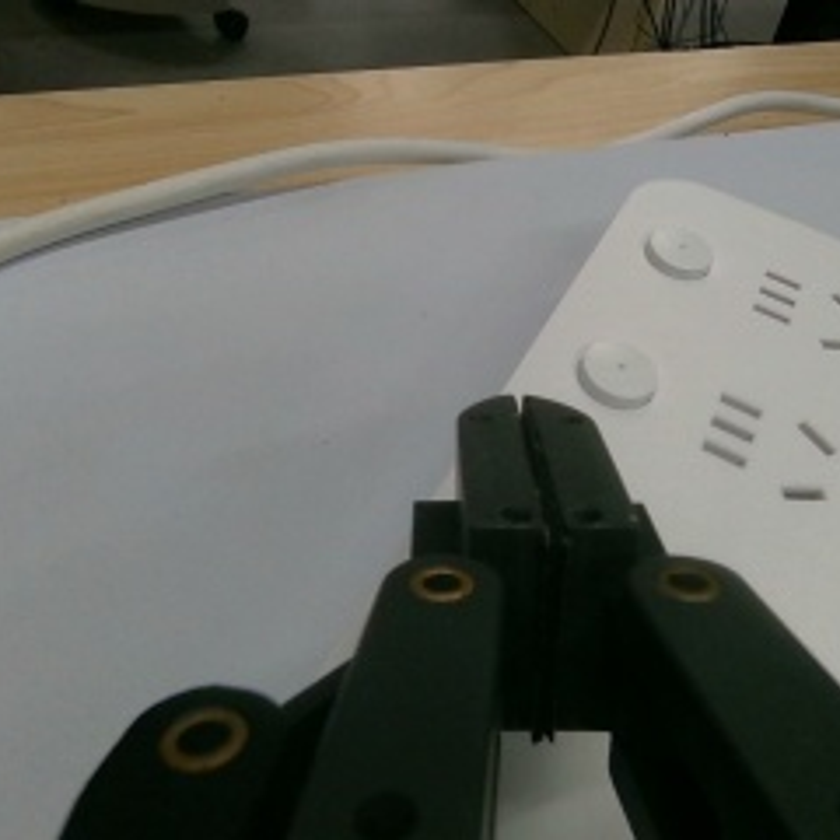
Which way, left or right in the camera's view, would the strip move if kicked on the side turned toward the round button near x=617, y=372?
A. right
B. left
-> A.
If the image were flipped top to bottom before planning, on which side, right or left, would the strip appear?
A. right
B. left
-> A.
